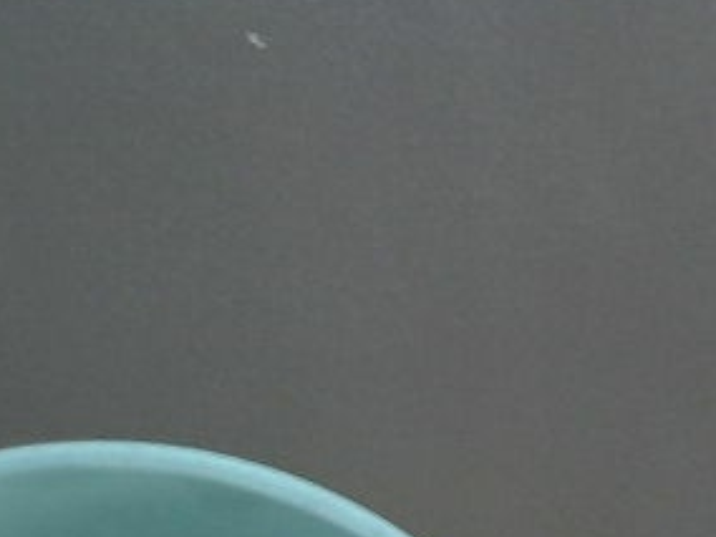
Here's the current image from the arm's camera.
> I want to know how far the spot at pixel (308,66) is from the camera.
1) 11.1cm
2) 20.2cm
2
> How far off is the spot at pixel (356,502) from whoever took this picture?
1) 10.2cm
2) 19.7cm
2
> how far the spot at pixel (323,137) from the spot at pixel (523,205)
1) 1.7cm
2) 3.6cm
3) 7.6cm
2
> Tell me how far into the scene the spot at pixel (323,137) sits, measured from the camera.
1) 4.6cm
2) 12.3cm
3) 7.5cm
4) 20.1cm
4
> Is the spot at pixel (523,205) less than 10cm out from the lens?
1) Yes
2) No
2
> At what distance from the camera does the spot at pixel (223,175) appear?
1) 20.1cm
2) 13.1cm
1
